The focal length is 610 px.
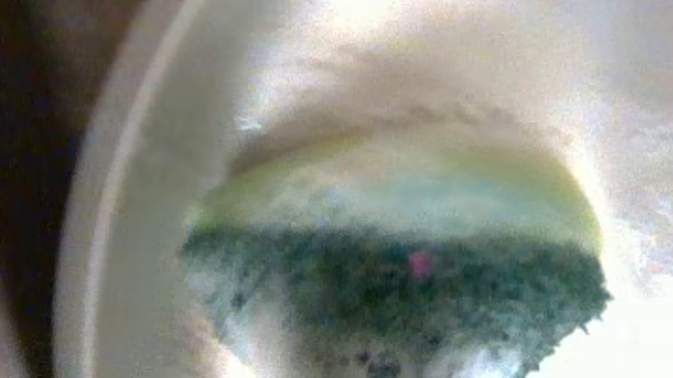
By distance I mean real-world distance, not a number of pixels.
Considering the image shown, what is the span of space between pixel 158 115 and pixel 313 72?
0.021 m

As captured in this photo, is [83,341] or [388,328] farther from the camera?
[83,341]

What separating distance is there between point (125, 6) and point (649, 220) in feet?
0.260

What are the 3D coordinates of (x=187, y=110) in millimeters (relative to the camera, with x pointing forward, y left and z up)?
(83, 19, 10)

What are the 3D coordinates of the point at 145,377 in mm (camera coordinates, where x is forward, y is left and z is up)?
(95, 29, -29)

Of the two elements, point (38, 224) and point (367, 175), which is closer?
point (367, 175)

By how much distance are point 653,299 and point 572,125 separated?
30 mm

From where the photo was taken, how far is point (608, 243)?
8.4 centimetres

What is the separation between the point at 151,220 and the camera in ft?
0.288

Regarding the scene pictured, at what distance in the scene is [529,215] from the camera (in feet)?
0.256

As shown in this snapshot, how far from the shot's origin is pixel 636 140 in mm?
81

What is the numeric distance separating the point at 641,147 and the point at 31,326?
0.098 metres

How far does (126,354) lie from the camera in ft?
0.308

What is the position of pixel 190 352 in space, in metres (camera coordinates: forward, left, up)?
(0.093, 0.022, -0.025)

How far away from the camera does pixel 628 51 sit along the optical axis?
7.8 cm

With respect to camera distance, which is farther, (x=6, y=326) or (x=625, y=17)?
(x=6, y=326)

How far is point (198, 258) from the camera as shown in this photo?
0.085 m

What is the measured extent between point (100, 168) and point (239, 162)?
20 millimetres

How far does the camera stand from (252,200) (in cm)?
8.0

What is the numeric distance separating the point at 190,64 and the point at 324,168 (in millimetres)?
22

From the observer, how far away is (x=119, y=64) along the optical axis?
0.087 metres
